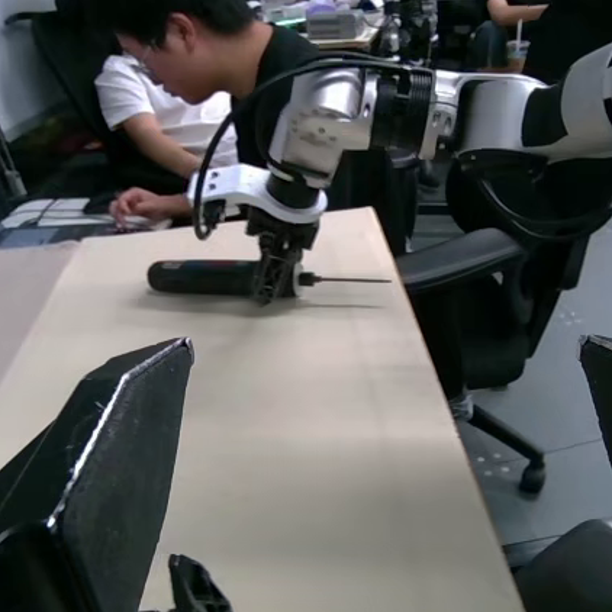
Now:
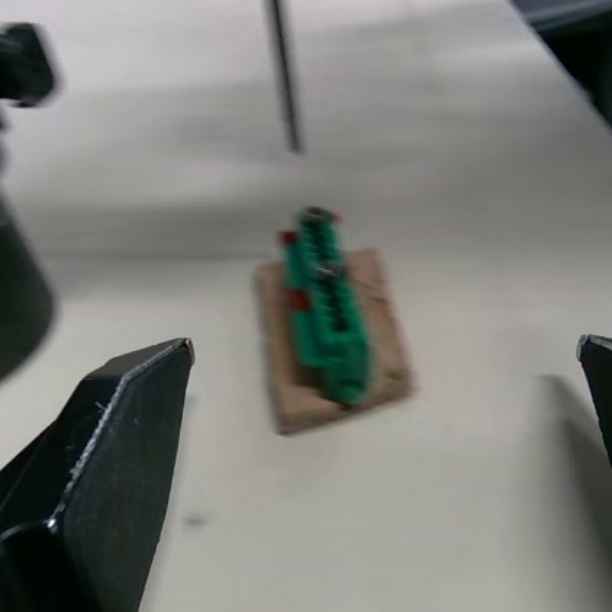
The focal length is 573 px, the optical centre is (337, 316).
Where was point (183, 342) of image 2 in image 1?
on the gripper
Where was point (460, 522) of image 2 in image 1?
out of view
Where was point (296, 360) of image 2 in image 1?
out of view
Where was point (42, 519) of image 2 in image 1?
on the gripper
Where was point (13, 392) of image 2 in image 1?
out of view
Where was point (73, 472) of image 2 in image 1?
on the gripper
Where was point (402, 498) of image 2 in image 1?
out of view
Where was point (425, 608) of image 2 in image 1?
out of view
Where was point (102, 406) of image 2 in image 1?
on the gripper
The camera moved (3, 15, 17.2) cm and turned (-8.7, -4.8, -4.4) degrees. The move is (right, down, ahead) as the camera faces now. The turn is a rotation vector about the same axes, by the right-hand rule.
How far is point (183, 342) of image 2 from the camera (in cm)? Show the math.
Match in image 1: it moves with the camera, so can't triangulate
Depth by eye ≈ 9.7 cm
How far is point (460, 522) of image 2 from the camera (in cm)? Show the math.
Match in image 1: out of view, so can't triangulate
Depth by eye ≈ 9.6 cm
